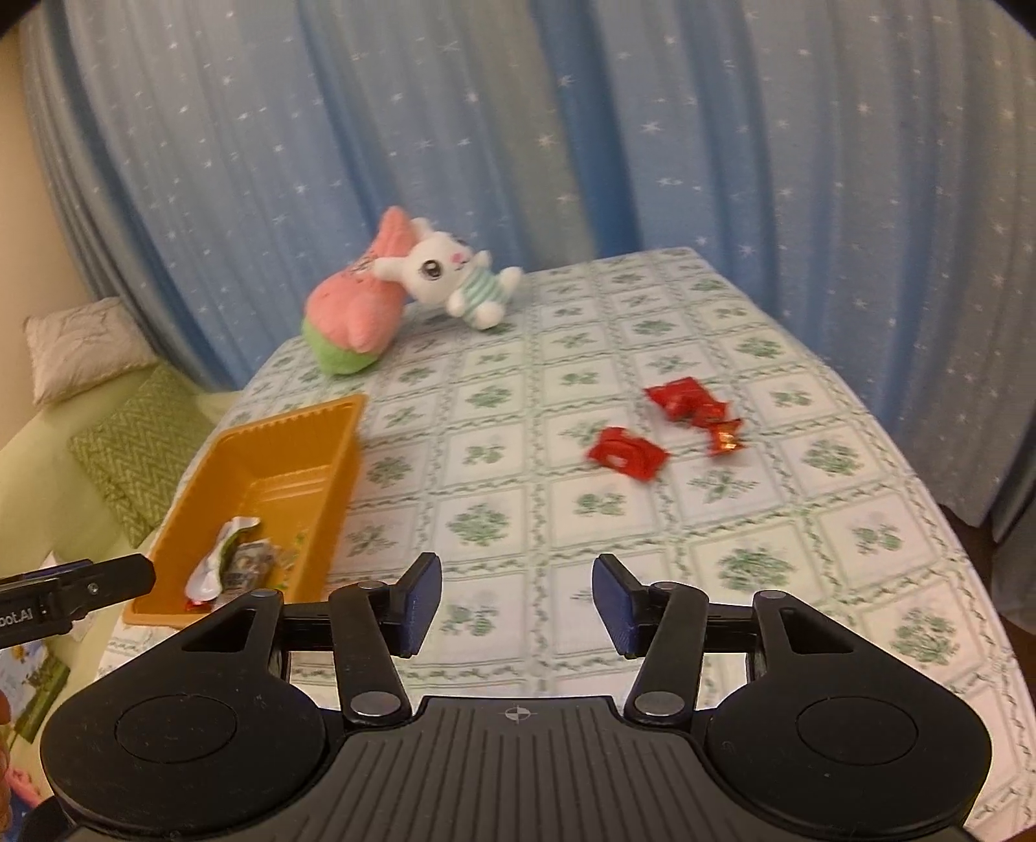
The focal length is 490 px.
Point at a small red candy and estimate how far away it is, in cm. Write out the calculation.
Position in the image: (620, 451)
Endpoints: (598, 439), (659, 469)
Apparent span = √((659 - 598)² + (469 - 439)²) = 68 px
Real span ≈ 5.6 cm
Distance from the camera = focal length · real span / apparent span = 490 · 5.6 / 68 = 40.4 cm
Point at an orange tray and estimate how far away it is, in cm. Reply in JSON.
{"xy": [285, 471], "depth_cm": 51.8}
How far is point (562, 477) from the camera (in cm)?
41.3
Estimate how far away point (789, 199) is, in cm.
67.7
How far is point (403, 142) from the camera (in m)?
0.762
